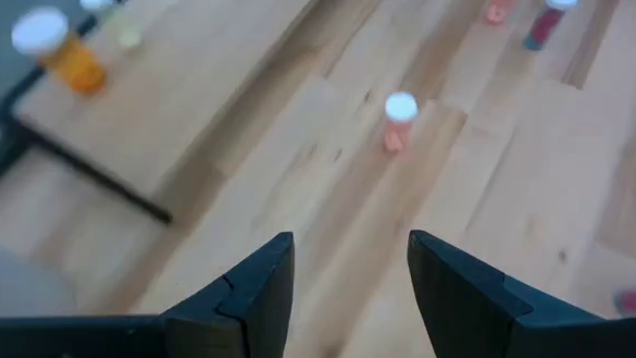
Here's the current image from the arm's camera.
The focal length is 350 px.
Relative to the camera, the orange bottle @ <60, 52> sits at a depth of 31.9 cm.
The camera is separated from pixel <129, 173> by 31.7 cm.
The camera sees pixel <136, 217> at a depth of 34.6 cm.
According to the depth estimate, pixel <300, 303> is 29.8 cm from the camera.
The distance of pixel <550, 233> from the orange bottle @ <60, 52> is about 46.6 cm.
